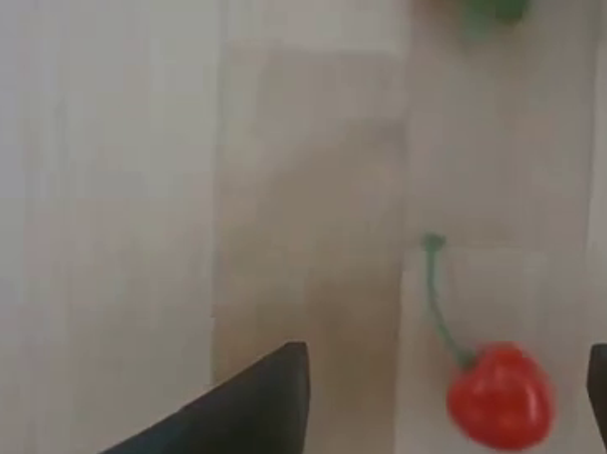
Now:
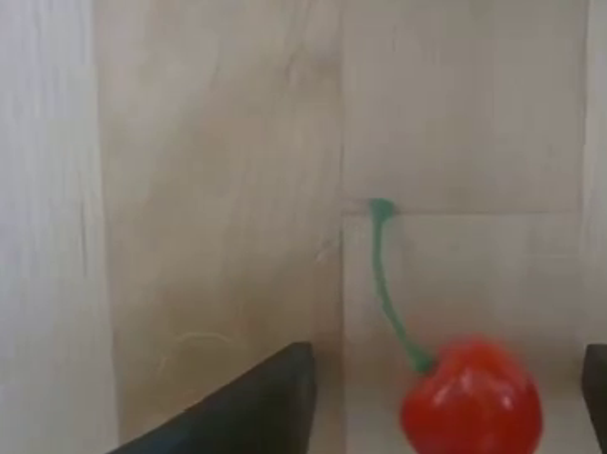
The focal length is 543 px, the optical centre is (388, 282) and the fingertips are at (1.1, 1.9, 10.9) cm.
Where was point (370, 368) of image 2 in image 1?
[421, 363]
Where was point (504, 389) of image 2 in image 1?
[528, 381]
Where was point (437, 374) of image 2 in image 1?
[475, 369]
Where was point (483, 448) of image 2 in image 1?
[510, 426]
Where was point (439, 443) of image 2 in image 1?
[476, 422]
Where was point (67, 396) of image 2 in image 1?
[174, 380]
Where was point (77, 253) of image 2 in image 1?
[192, 271]
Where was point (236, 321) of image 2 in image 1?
[317, 324]
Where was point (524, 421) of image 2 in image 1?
[543, 406]
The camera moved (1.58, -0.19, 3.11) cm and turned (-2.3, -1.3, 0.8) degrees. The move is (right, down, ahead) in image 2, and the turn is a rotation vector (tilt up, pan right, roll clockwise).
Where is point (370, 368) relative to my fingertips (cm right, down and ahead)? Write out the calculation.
Match in image 1: (421, 363)
Lens distortion: small
Corrected for the turn = (421, 363) rotated by (2.3, 1.3, -0.8) degrees = (434, 340)
Parallax in x = 434 - 370 = 64 px
Pixels from centre = 434 - 388 = 46 px
Depth = (focal length · move right - pixels from centre · move ahead) / parallax = (543 · 1.58 - 46 · 3.11) / 64 = (857.94 - 143.06) / 64 = 714.88 / 64 = 11.2 cm
Right of the camera = (x - centre x) · depth / focal length = (370 - 388) · 11.2 / 543 = -0.4 cm
Down from the camera = (y - centre y) · depth / focal length = (368 - 282) · 11.2 / 543 = 1.8 cm
Offset = (right, down, depth) - fingertips = (-0.4, 1.8, 11.2) - (1.1, 1.9, 10.9) = (-1.5, -0.1, 0.3) cm
Between the fingers? yes
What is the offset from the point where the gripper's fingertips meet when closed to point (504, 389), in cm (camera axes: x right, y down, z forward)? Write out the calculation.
Match in image 1: (528, 381)
Lens distortion: small
Corrected for the turn = (528, 381) rotated by (2.3, 1.3, -0.8) degrees = (541, 357)
Parallax in x = 541 - 504 = 37 px
Pixels from centre = 541 - 388 = 153 px
Depth = (focal length · move right - pixels from centre · move ahead) / parallax = (543 · 1.58 - 153 · 3.11) / 37 = (857.94 - 475.83) / 37 = 382.11 / 37 = 10.3 cm
Right of the camera = (x - centre x) · depth / focal length = (504 - 388) · 10.3 / 543 = 2.2 cm
Down from the camera = (y - centre y) · depth / focal length = (389 - 282) · 10.3 / 543 = 2.0 cm
Offset = (right, down, depth) - fingertips = (2.2, 2.0, 10.3) - (1.1, 1.9, 10.9) = (1.1, 0.1, -0.6) cm
Between the fingers? yes
